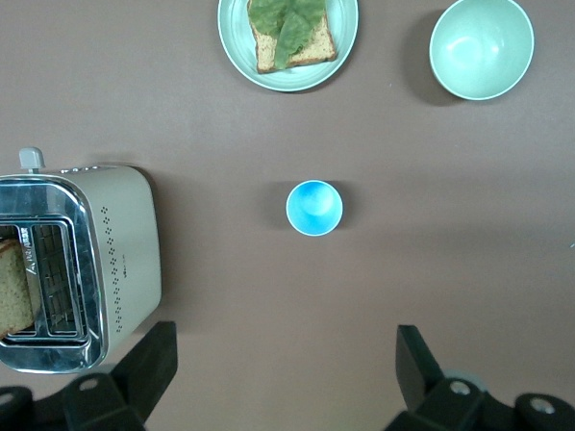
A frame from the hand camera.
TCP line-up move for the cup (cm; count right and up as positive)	(1.7, 2.1)
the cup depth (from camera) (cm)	58.4
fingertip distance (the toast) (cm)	45.0
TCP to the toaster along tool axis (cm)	27.2
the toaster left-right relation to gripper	left
